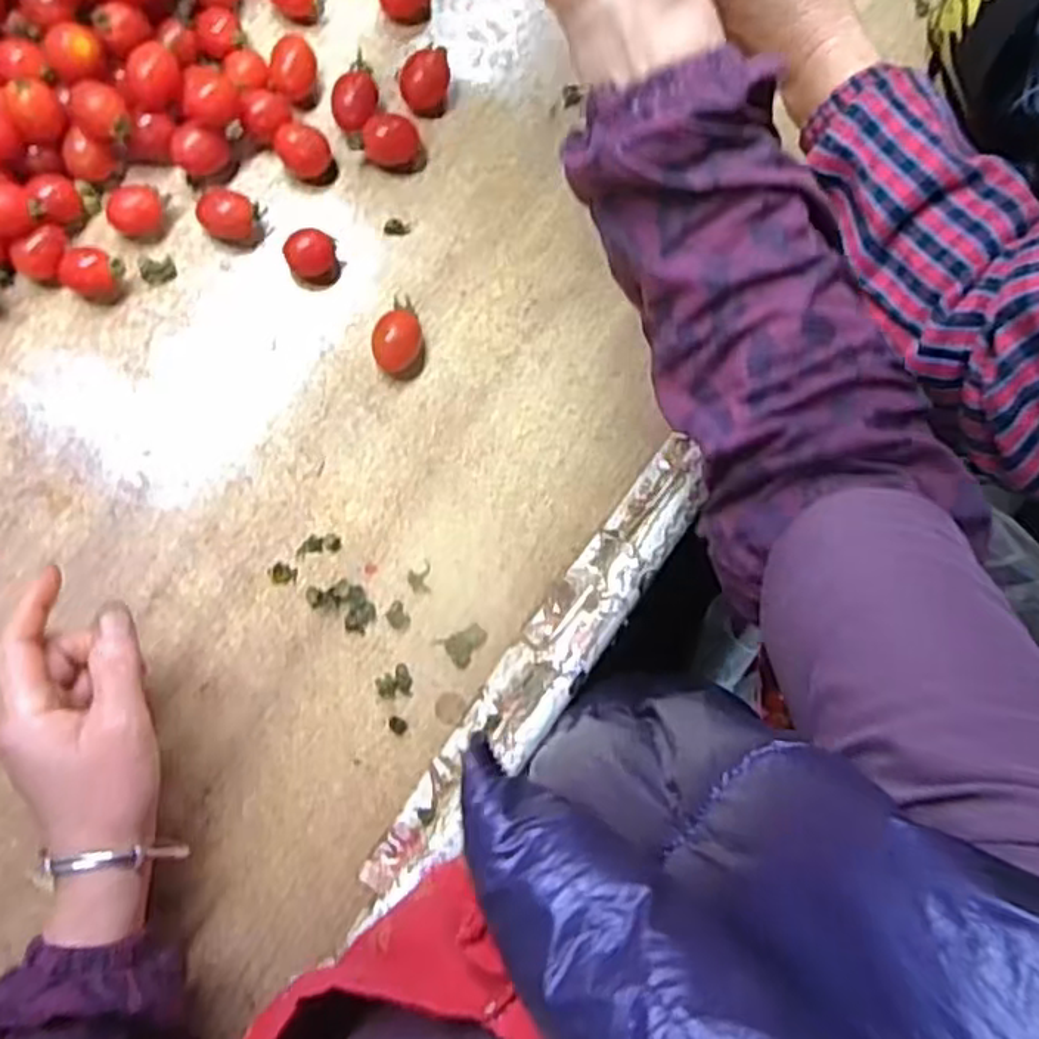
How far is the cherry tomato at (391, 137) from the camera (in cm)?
50.4
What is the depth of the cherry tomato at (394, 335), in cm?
49.7
